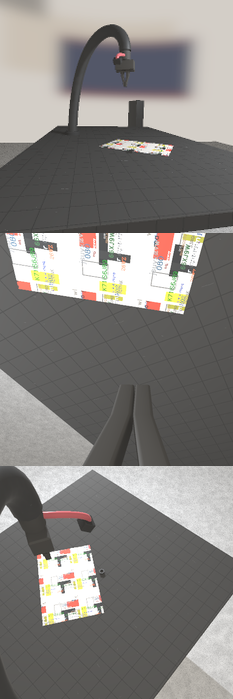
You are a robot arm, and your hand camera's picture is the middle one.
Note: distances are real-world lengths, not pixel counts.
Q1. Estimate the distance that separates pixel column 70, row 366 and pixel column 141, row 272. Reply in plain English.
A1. 27.5 cm

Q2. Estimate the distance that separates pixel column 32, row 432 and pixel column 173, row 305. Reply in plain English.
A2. 261.8 cm

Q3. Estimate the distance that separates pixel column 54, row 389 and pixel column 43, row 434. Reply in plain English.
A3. 227.1 cm

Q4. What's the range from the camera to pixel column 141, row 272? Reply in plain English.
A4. That's 36.0 cm.

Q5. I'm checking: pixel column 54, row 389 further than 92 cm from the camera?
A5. No.

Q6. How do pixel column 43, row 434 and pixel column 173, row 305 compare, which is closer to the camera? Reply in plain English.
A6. Pixel column 173, row 305 is in front.

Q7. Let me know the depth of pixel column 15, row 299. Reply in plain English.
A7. The depth is 43.7 cm.

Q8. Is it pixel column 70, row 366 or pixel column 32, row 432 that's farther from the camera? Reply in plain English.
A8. My answer is pixel column 32, row 432.

